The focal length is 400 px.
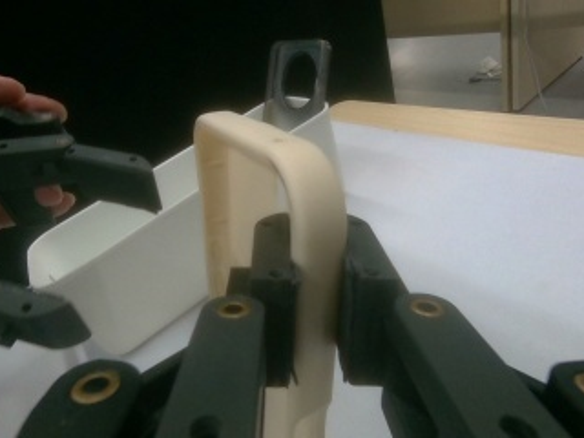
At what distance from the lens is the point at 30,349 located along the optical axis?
0.367 meters

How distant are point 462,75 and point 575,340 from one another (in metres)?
2.247

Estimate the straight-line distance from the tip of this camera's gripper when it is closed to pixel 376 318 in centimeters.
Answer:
4.2

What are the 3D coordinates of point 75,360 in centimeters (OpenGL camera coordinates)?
(-18.8, -12.3, -33.4)

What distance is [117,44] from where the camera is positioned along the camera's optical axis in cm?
88.4

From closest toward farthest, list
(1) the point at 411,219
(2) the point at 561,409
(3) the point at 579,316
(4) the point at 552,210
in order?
(2) the point at 561,409
(3) the point at 579,316
(4) the point at 552,210
(1) the point at 411,219

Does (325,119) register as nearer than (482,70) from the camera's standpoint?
Yes

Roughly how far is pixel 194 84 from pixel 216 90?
2.67 inches

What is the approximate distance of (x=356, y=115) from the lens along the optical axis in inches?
23.86

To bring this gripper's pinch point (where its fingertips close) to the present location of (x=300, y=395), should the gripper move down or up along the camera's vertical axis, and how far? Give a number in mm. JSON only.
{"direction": "down", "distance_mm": 34}

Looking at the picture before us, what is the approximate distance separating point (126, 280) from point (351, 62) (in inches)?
50.77

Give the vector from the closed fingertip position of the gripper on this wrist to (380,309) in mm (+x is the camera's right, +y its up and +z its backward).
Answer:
(13, -10, 39)

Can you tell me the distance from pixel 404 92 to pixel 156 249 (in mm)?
2226

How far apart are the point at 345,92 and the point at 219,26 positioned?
1.760 ft

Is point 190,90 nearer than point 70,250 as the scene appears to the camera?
No

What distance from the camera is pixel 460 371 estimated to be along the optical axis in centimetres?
5.4

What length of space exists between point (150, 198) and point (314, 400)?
11.1 centimetres

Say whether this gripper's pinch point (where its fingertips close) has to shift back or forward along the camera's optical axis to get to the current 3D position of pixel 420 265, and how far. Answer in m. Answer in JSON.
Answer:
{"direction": "forward", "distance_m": 0.186}

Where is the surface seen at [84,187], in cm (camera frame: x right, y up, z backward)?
(-8.6, 1.3, -16.1)

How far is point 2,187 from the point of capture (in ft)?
0.525

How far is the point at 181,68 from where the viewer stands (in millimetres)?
995

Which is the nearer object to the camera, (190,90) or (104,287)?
(104,287)

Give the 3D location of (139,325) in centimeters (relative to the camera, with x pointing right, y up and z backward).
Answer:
(-12.1, -8.5, -31.0)

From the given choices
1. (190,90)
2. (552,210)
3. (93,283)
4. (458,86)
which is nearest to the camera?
(93,283)

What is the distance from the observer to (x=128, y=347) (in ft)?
1.026

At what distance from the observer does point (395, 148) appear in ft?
1.455

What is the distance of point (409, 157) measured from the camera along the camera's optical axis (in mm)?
418
